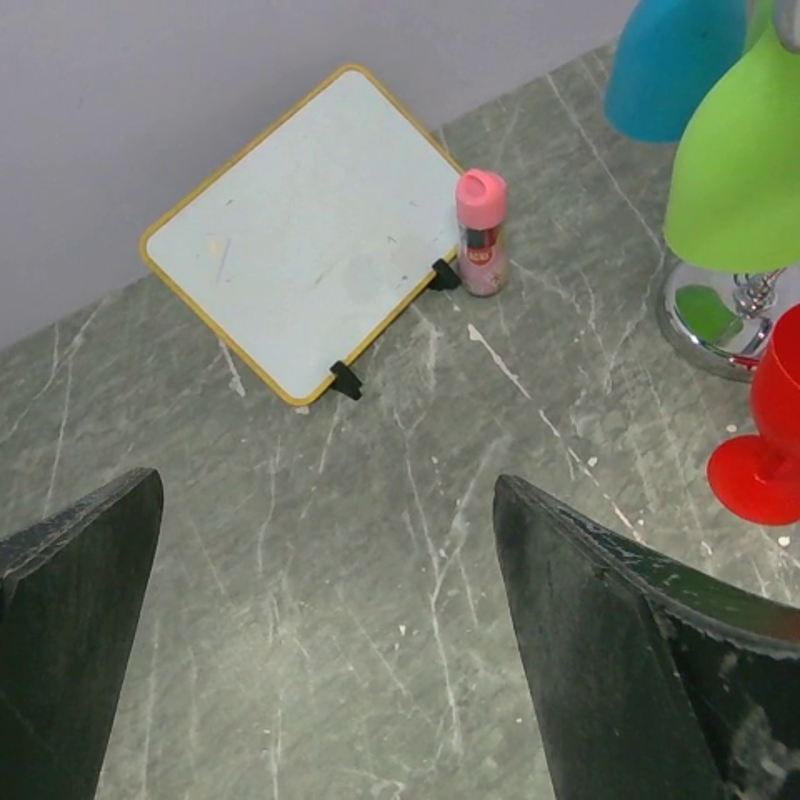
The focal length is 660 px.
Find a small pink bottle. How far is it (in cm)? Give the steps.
Position in the image: (479, 190)
Endpoints: (460, 233), (502, 233)
Size in the image = 502 - 460 = 42 px
Physical size ≈ 3.6 cm
Depth = focal length × physical size / size in the image = 660 × 3.6 / 42 = 56.6 cm
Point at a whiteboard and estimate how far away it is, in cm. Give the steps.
Position in the image: (302, 249)
Endpoints: (242, 153), (400, 311)
Size in the image = √((400 - 242)² + (311 - 153)²) = 223 px
Physical size ≈ 20.9 cm
Depth = focal length × physical size / size in the image = 660 × 20.9 / 223 = 61.9 cm
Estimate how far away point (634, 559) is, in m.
0.094
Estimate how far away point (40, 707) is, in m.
0.092
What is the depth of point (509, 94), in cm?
78.5
